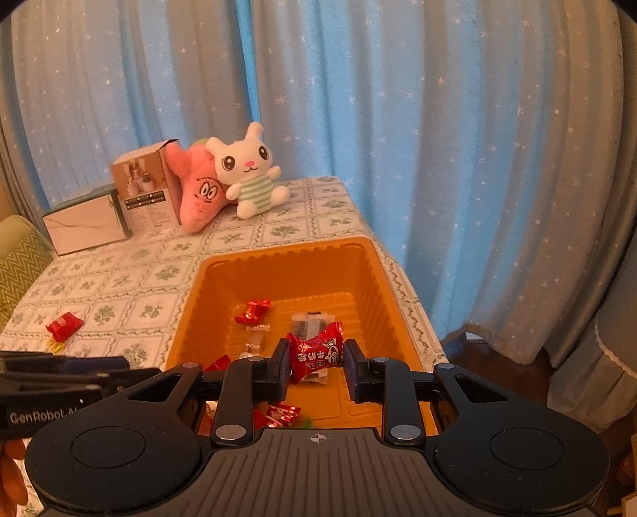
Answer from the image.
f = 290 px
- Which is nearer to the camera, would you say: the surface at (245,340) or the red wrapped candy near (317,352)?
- the red wrapped candy near (317,352)
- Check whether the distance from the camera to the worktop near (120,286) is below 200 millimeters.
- no
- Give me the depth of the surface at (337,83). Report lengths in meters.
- approx. 0.649 meters
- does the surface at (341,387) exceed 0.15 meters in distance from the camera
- yes
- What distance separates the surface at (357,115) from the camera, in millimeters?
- approx. 707 millimeters
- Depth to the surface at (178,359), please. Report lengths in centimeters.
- approx. 24.4 centimeters
